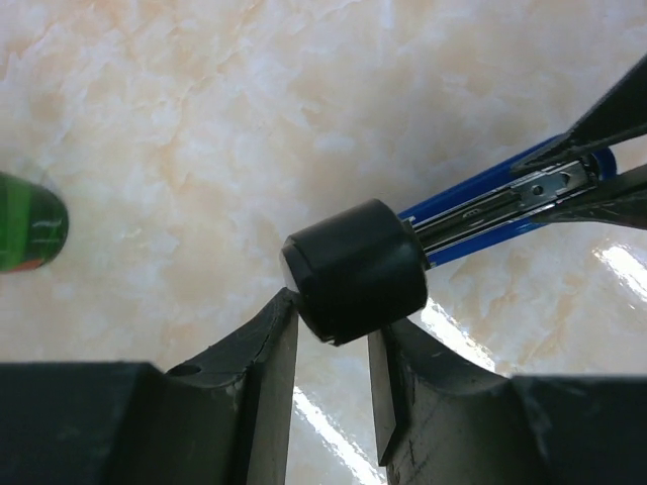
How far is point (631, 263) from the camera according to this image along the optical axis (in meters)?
0.214

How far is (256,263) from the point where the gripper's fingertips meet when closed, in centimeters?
11.1

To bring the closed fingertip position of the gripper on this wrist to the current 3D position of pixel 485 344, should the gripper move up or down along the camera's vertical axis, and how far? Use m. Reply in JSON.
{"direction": "down", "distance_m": 0.039}

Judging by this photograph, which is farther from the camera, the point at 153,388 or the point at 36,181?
the point at 36,181

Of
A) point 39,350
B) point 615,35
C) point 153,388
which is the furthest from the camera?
point 39,350

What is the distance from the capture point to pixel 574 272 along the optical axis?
219mm

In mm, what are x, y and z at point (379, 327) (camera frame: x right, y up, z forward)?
(13, -21, 98)

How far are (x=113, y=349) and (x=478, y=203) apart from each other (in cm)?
24.5

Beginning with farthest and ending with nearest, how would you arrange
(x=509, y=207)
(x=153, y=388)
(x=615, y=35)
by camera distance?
(x=615, y=35)
(x=509, y=207)
(x=153, y=388)

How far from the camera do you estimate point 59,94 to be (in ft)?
0.915

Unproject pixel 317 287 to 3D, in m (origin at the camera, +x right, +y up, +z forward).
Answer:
(-0.003, -0.012, 0.105)

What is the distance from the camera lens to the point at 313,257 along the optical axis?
0.106 m

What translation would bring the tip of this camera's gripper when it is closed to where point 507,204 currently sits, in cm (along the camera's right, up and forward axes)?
(7.3, 3.5, 1.3)

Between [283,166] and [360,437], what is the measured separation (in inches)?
6.75

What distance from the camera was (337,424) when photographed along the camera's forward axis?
23.6 centimetres

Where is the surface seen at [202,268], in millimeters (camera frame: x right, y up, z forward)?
(-81, -16, 255)

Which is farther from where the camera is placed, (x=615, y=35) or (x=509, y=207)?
(x=615, y=35)

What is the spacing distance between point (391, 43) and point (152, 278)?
0.214m

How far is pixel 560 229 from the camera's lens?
0.724 feet

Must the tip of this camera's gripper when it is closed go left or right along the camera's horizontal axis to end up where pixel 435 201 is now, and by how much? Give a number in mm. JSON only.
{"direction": "right", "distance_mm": 49}

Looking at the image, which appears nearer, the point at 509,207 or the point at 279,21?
the point at 509,207

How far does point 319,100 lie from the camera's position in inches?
9.72

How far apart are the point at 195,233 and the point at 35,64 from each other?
178 mm

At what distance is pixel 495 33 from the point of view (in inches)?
9.10

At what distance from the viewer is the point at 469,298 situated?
22.7 cm

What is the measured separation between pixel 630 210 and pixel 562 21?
0.523 feet

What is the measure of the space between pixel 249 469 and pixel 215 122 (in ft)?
0.755
